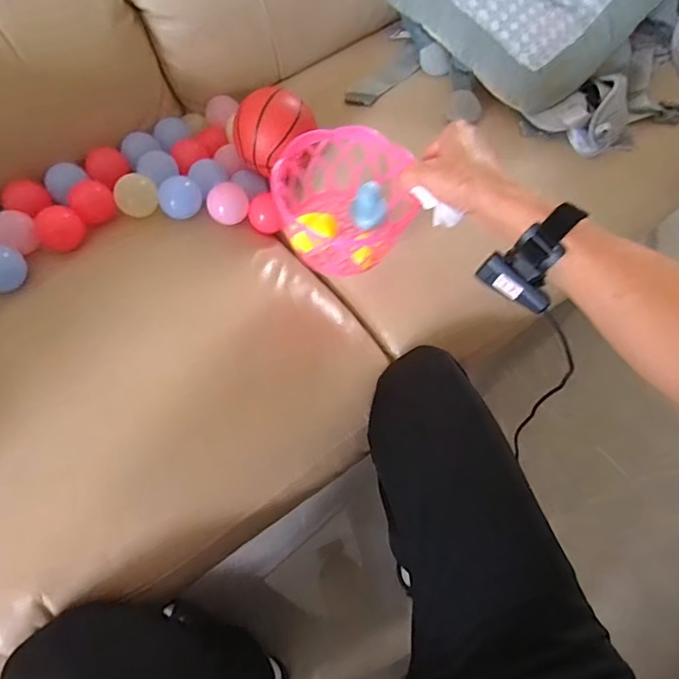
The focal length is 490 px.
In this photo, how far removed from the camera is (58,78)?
62.3cm

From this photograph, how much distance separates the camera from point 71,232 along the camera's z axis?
594 millimetres

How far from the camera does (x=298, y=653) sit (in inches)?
41.81

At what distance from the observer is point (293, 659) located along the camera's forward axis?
40.85 inches

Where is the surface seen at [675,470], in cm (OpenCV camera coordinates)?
(62.9, 24.6, 92.0)

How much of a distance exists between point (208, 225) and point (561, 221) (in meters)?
0.436

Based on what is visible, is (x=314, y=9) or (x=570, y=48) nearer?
(x=570, y=48)

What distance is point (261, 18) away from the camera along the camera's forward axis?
708 millimetres

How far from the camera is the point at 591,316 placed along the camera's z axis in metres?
0.413

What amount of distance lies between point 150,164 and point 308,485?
470 millimetres

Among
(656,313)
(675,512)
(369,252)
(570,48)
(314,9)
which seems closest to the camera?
(656,313)

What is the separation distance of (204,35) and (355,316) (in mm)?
464

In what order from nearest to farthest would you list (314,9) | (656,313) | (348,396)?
(656,313)
(348,396)
(314,9)

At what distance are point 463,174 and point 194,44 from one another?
1.641 ft

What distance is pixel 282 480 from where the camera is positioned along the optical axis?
1.839ft

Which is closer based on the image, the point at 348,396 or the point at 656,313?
the point at 656,313

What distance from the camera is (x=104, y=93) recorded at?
664mm

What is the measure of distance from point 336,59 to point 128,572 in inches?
30.87

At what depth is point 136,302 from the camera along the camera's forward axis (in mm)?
616

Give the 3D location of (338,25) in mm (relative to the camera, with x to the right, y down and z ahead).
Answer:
(-2, -502, 784)

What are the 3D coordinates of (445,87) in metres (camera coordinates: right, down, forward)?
(0.155, -0.369, 0.719)

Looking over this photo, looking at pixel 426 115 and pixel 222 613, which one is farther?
pixel 222 613

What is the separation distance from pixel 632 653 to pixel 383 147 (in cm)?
98.6
